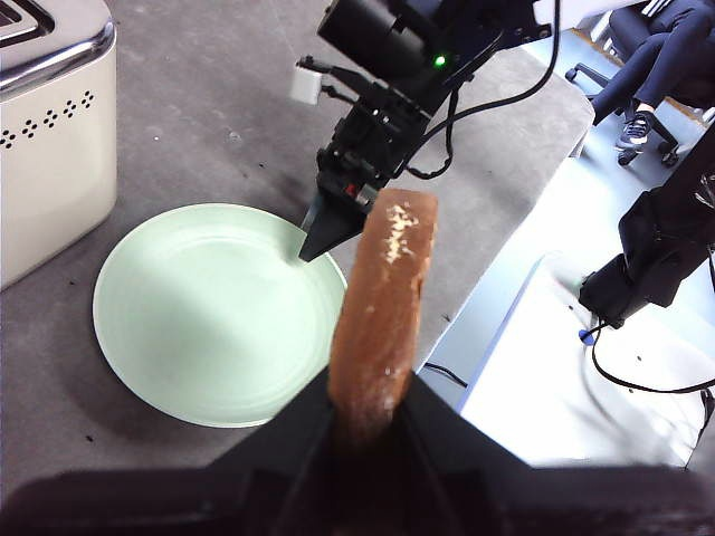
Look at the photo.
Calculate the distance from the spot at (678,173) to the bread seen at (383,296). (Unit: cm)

The 3D distance between the spot at (678,173) and the bread seen at (383,296) comes to 48.5 cm.

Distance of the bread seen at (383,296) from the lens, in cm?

Relative to the camera, the bread seen at (383,296) sits at a depth of 9.8 cm.

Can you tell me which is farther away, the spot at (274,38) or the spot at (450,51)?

Given the spot at (274,38) and the spot at (450,51), the farther one from the lens is the spot at (274,38).

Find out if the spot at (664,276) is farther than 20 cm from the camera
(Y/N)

Y.

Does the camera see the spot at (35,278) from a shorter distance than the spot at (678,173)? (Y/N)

Y.

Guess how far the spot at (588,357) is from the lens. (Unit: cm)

The distance from the camera to the spot at (588,357) comes out to 54.0 cm.

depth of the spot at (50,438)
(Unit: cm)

Looking through the camera, the spot at (50,438) is about 33.2 cm away.

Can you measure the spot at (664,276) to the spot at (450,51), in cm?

The distance from the spot at (664,276) to the spot at (450,51) is 31.7 cm.

